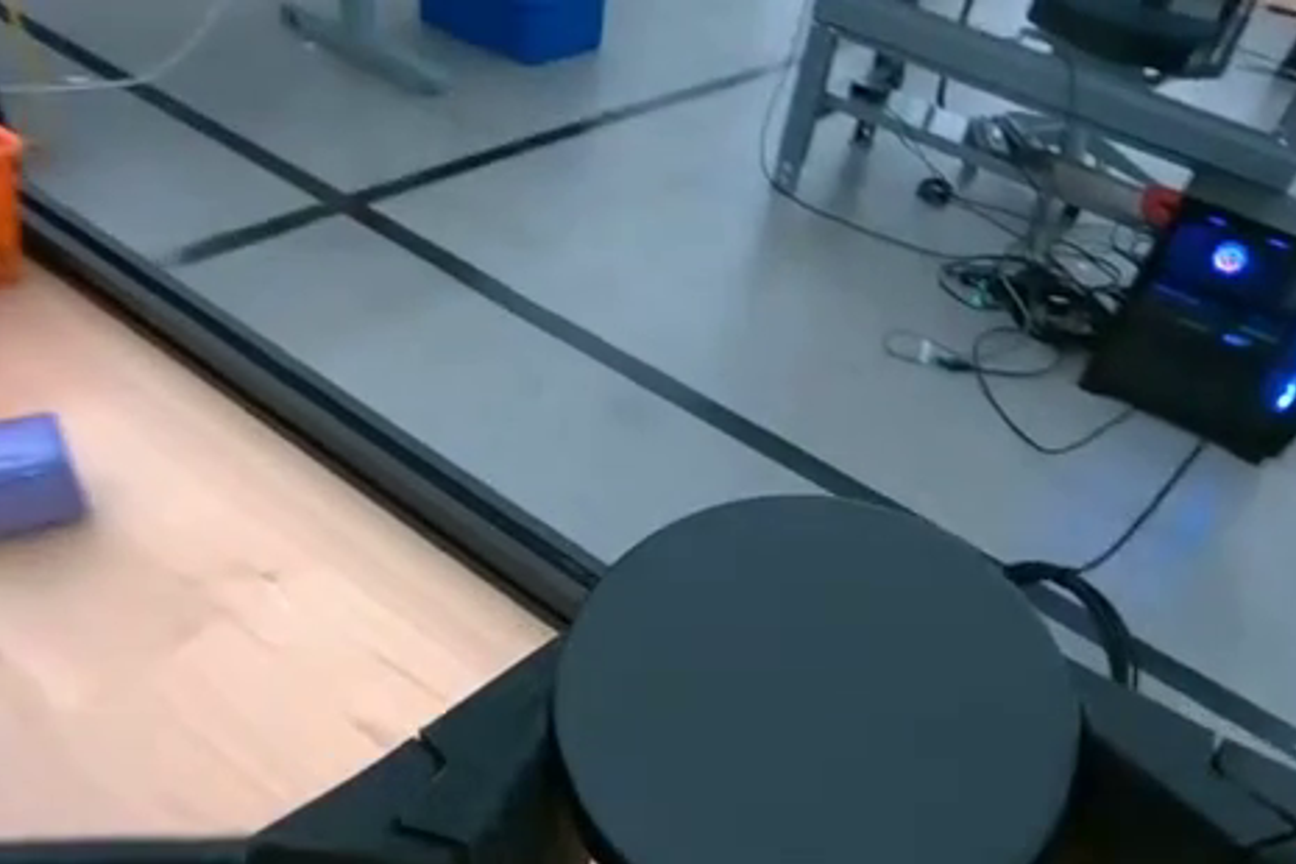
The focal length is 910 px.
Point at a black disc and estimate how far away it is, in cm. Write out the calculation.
Pixel: (818, 712)
Opposite edges: (557, 673), (1066, 800)
Apparent size = √((1066 - 557)² + (800 - 673)²) = 525 px
True size ≈ 4.3 cm
Distance from the camera = focal length · true size / apparent size = 910 · 4.3 / 525 = 7.5 cm
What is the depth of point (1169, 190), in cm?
219.3
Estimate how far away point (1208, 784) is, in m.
0.066
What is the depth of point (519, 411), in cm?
170.6
